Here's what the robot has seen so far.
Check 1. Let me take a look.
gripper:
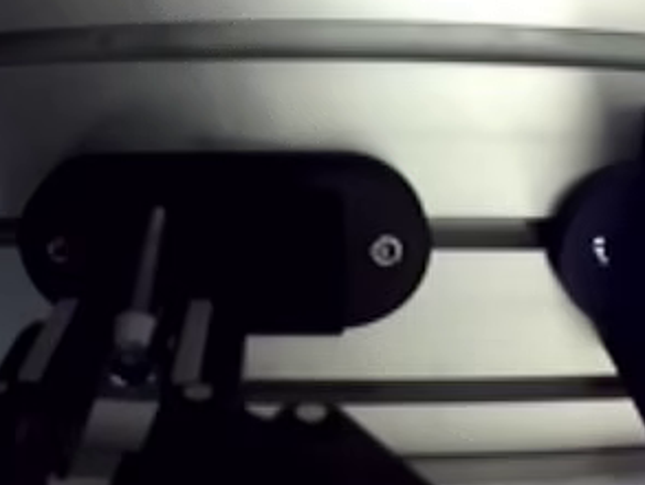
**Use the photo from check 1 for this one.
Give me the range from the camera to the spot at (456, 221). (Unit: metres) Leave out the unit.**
0.222

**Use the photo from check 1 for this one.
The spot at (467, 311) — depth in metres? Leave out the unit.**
0.227

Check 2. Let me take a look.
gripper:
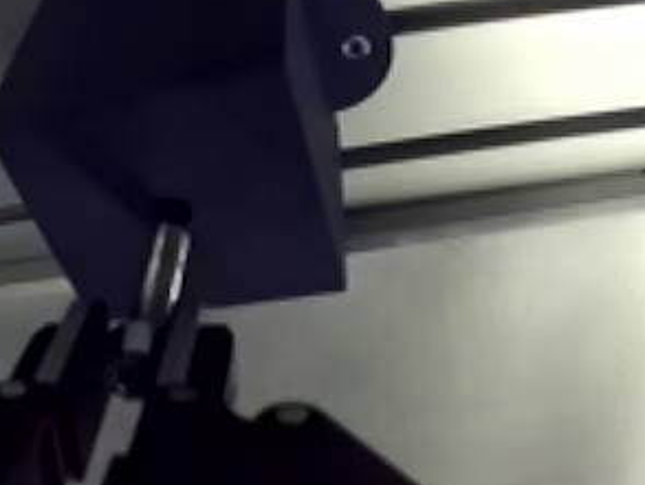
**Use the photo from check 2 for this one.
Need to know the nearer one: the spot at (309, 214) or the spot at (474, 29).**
spot at (309, 214)

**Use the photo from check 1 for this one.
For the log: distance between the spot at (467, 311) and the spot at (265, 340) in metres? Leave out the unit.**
0.056

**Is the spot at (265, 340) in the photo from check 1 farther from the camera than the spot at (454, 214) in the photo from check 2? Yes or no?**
no

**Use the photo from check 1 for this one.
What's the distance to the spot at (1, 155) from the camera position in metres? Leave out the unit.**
0.206

